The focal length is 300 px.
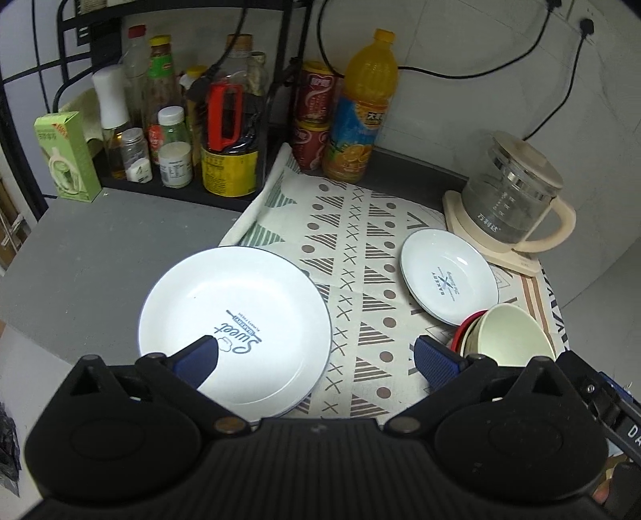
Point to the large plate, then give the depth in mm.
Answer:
(234,320), 334 mm

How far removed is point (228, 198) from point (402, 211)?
0.974ft

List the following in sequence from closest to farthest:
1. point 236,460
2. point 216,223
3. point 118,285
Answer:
1. point 236,460
2. point 118,285
3. point 216,223

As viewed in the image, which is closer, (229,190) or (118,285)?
(118,285)

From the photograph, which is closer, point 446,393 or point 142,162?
point 446,393

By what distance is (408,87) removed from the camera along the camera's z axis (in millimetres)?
447

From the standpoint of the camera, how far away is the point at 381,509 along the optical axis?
1.45 inches

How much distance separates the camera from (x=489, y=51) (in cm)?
34.9

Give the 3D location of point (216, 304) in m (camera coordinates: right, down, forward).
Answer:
(-0.119, 0.044, 0.339)

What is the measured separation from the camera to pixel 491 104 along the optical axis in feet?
1.416

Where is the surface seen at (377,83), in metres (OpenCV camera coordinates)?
(0.091, -0.276, 0.379)

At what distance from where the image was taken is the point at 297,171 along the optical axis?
1.657ft

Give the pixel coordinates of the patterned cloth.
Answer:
[353,248]

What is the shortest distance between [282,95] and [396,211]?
297 millimetres

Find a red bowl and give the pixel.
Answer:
(465, 326)

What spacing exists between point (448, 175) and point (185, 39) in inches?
23.42

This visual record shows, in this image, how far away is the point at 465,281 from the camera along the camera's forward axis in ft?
1.452

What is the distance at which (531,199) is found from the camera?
376mm

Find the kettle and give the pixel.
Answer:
(513,200)

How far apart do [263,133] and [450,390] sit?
34.6 centimetres

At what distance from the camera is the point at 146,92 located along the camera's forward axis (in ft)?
1.150

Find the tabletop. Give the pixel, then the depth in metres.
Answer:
[100,248], 0.363 metres
